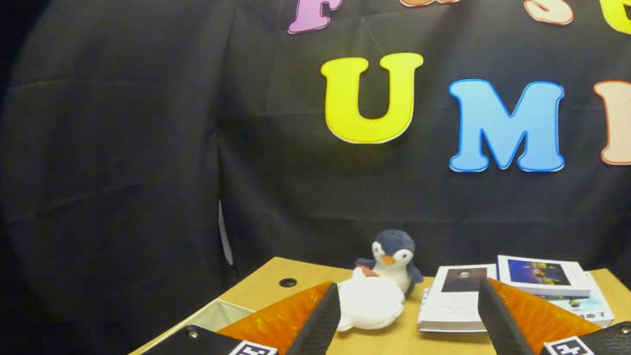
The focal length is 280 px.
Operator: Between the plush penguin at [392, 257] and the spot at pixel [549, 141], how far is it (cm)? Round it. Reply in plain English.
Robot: ~60cm
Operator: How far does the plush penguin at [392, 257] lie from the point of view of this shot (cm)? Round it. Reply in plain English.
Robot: Estimated at 62cm.
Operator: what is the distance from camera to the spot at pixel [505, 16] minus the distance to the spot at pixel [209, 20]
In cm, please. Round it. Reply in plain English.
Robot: Close to -33cm.
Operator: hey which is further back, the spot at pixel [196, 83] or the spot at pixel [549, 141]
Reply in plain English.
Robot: I think the spot at pixel [196, 83].
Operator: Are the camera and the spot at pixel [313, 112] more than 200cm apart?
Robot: no
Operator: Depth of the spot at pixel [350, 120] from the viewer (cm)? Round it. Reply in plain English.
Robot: About 88cm.
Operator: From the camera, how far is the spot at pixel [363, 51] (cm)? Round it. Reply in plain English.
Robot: The depth is 84cm.
